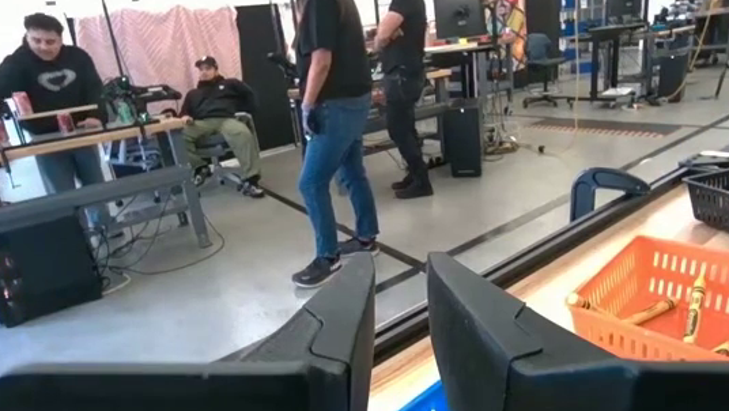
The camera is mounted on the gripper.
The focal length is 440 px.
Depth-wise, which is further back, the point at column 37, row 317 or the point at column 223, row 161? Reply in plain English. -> The point at column 223, row 161 is further away.
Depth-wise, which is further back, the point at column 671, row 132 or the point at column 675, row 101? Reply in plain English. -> The point at column 675, row 101 is further away.
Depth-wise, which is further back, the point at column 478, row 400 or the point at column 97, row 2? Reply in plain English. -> The point at column 97, row 2 is further away.
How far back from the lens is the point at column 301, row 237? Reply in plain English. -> About 2.86m.
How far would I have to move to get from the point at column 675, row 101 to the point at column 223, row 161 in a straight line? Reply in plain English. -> Around 5.16m, point to point.
